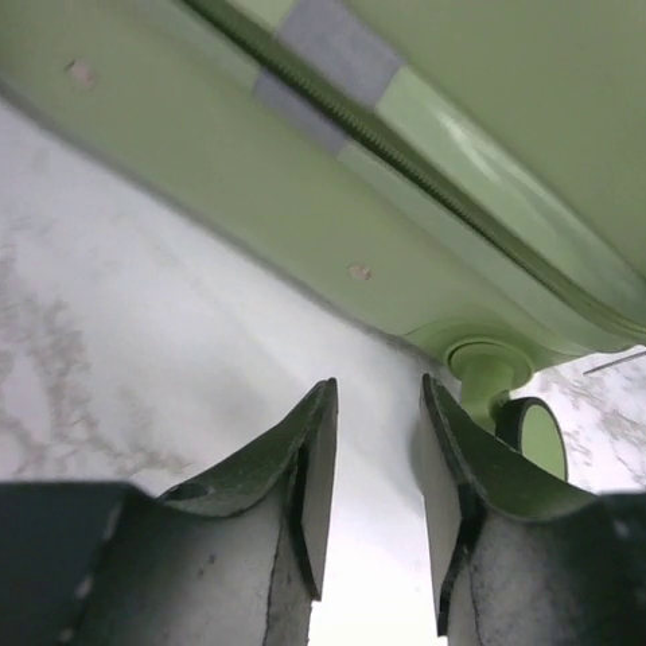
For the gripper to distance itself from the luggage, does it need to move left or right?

left

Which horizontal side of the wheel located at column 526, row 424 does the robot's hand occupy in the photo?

left

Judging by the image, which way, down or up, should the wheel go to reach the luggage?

up

